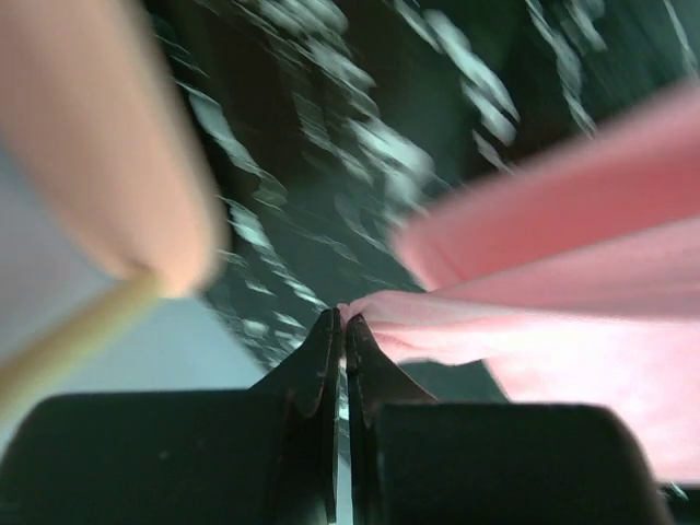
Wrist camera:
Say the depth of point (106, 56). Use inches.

9.0 inches.

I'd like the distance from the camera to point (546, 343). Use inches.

9.2 inches.

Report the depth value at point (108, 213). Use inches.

12.3 inches.

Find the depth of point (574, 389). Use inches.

9.8 inches.

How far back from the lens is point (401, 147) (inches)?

8.4 inches.

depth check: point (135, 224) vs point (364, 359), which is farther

Point (135, 224).

